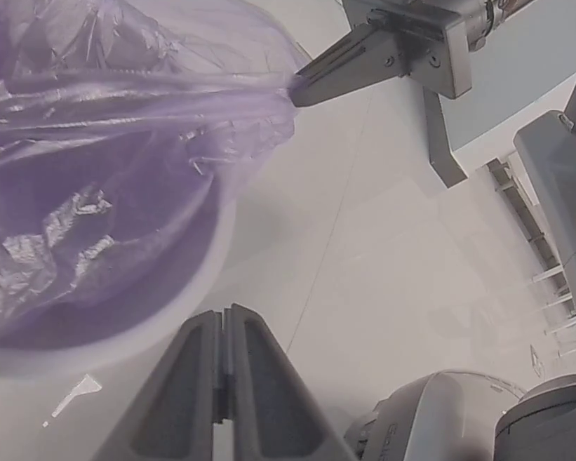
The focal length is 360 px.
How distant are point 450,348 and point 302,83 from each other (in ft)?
3.017

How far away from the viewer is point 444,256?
1127 mm

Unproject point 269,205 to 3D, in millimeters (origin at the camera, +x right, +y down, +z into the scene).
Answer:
(-31, -41, 617)

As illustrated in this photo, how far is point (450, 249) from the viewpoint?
119.6 cm

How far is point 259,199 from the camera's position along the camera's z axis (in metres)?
0.603

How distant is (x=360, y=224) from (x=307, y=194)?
0.546 ft

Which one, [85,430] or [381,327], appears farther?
[381,327]

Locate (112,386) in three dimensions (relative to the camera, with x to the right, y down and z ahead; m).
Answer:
(-0.166, 0.166, 0.340)

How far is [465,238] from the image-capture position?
1.379 m

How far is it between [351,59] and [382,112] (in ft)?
3.681

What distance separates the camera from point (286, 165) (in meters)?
0.699

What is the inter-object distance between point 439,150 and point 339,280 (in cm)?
101.6

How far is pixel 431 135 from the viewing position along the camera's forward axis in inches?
62.11

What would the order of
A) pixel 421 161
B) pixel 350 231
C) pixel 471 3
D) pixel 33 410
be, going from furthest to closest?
pixel 421 161
pixel 350 231
pixel 33 410
pixel 471 3

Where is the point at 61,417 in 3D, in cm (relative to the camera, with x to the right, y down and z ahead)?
(-19.5, 18.6, 29.2)

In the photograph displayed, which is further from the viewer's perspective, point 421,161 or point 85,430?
point 421,161

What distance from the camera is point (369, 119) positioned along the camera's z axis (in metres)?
1.129

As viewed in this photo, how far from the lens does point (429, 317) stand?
0.897m

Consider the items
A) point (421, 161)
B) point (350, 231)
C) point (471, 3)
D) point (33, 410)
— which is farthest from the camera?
point (421, 161)

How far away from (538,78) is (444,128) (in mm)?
446

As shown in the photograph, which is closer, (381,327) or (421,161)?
(381,327)

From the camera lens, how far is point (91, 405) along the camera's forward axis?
1.037 ft
